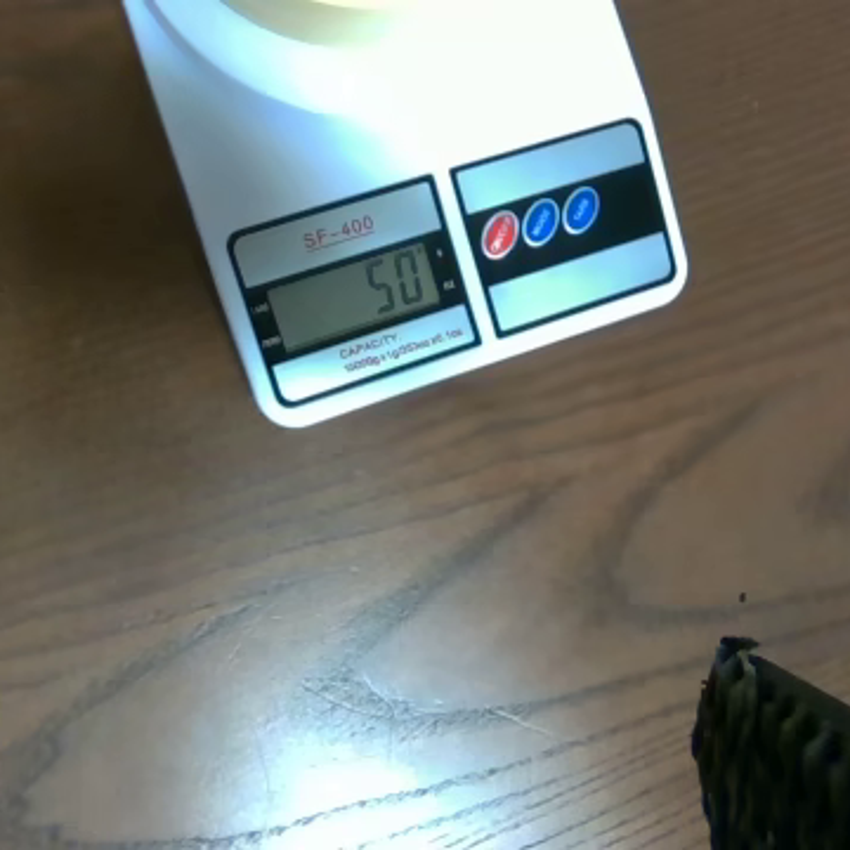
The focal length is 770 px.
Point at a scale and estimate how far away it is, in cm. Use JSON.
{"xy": [419, 161], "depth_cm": 23.7}
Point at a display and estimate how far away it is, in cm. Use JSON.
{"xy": [376, 291], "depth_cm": 23.8}
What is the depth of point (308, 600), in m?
0.250
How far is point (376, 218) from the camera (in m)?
0.236
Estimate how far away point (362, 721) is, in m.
0.252
